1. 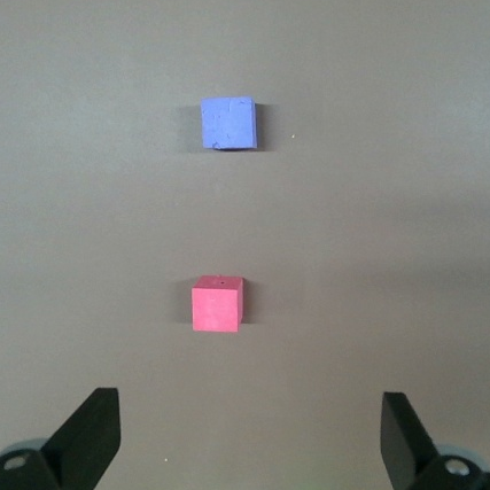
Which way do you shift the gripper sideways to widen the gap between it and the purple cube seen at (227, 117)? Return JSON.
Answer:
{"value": "right"}
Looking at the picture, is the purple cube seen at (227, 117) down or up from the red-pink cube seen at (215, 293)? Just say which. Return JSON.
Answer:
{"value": "up"}
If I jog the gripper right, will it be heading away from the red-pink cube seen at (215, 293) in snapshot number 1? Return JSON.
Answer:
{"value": true}
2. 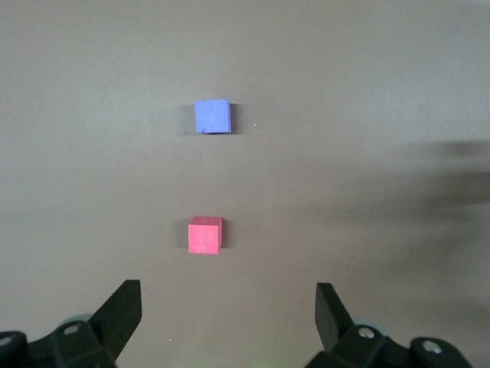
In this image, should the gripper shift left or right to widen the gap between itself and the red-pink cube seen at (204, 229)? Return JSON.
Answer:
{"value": "right"}
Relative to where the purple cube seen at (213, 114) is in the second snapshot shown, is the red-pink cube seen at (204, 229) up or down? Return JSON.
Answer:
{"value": "down"}
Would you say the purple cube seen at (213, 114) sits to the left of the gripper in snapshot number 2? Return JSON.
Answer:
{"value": true}
